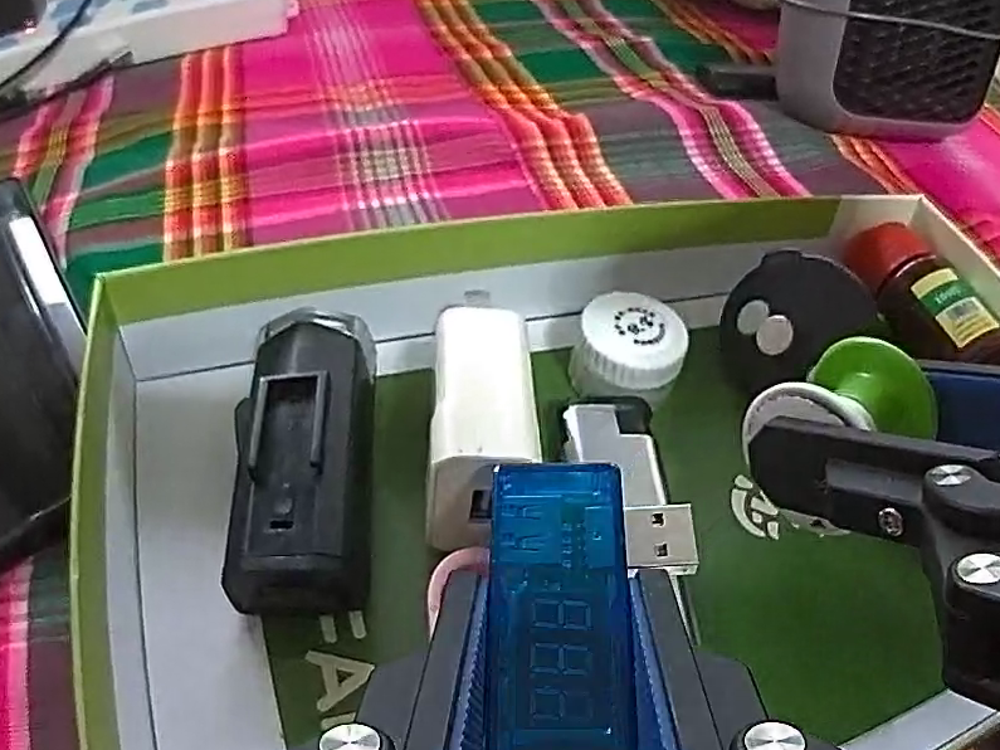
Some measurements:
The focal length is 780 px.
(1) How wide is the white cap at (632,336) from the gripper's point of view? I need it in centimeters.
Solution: ~2.7 cm
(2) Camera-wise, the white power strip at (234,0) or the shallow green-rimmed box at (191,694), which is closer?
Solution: The shallow green-rimmed box
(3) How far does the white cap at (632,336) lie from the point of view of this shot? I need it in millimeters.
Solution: ~183 mm
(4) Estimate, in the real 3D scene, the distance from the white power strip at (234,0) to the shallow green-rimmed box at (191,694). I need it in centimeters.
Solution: ~33.2 cm
